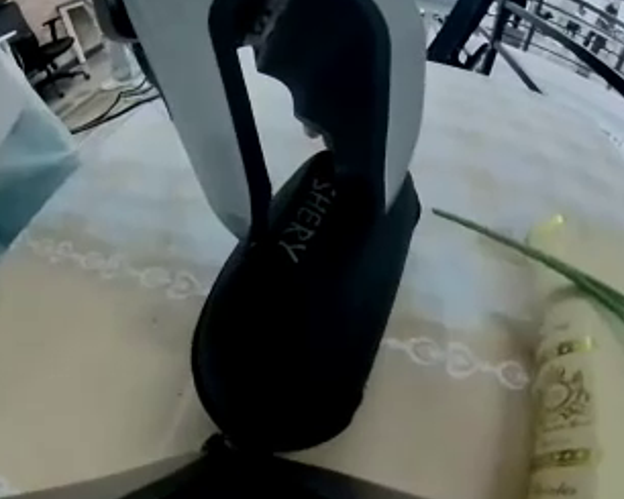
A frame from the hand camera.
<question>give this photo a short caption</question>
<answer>gripper over a black case on a table</answer>
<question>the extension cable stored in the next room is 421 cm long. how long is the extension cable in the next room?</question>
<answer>it's 421 cm long.</answer>
<question>Find the depth of the case @ (292,330). Report lengths in inches. Digits only.</question>
<answer>3.9</answer>
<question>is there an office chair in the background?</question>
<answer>yes, there's a dark office chair at the top left.</answer>
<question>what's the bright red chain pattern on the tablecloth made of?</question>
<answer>the chain pattern on the tablecloth is white, not red, and looks like a row of linked loops.</answer>
